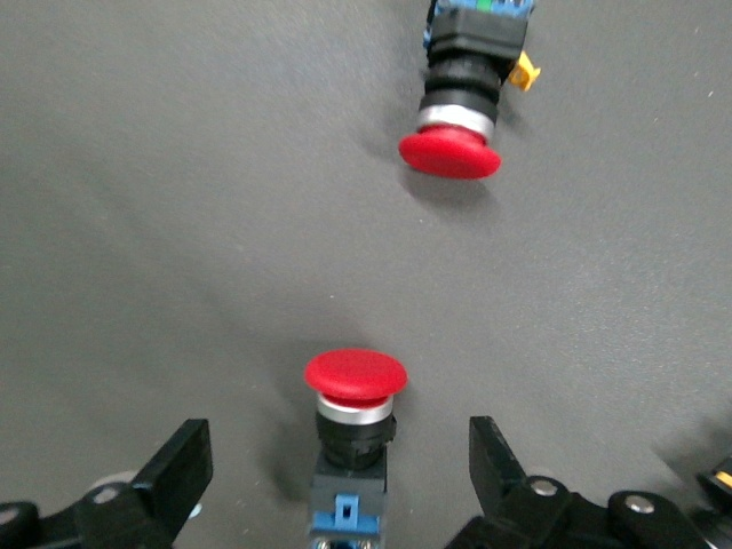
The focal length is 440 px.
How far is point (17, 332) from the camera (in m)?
0.197
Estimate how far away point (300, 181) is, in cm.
18.9
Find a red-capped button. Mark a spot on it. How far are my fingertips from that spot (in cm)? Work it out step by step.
Where the fingertips would meet: at (341, 447), depth ≈ 16.4 cm
Red-capped button: at (446, 151), depth ≈ 15.7 cm
Forward = object depth - fingertip depth = 15.7 - 16.4 = -0.7 cm
Right of the fingertips ≈ 3.8 cm
Down from the fingertips ≈ -10.8 cm
Total distance = √(forward² + right² + down²) = √((-0.7)² + 3.8² + (-10.8)²) = 11.5 cm
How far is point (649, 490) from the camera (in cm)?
19.5
